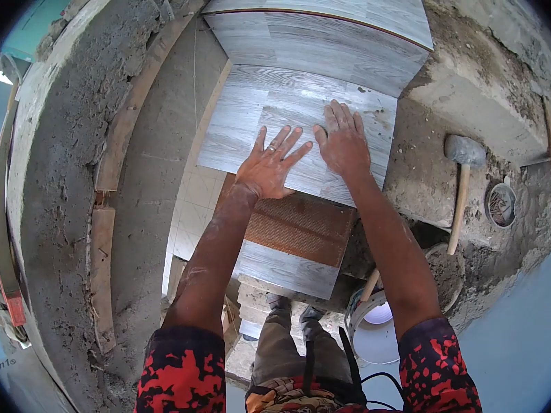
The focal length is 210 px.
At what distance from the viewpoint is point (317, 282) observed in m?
0.57

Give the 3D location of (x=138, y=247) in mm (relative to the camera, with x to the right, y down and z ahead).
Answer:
(-253, 72, 327)

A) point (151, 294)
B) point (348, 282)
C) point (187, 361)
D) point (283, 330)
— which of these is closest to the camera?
point (187, 361)

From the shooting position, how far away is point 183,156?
401mm

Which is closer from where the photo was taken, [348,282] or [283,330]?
[283,330]

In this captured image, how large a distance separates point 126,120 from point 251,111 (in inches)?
11.06

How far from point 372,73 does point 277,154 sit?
260 mm

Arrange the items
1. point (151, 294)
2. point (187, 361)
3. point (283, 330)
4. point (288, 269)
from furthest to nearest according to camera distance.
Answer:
point (283, 330) → point (288, 269) → point (151, 294) → point (187, 361)

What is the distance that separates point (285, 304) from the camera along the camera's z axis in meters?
1.09

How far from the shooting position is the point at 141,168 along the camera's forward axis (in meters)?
0.30

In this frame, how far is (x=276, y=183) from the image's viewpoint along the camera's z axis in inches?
15.84

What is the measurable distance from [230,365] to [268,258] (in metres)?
2.41

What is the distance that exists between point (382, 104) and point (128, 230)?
554mm

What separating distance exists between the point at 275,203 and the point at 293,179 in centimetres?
20.7

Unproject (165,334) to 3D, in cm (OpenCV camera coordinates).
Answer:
(-11.6, 13.2, 17.0)

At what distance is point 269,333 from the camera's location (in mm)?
675

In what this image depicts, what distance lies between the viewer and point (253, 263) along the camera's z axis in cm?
59.3

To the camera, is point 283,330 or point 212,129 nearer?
point 212,129

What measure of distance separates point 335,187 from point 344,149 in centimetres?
8.2

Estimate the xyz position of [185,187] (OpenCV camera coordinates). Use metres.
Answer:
(-1.491, -0.321, 3.287)

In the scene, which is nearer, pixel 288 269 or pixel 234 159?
pixel 234 159

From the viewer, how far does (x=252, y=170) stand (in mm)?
398

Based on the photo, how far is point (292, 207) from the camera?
0.61 metres
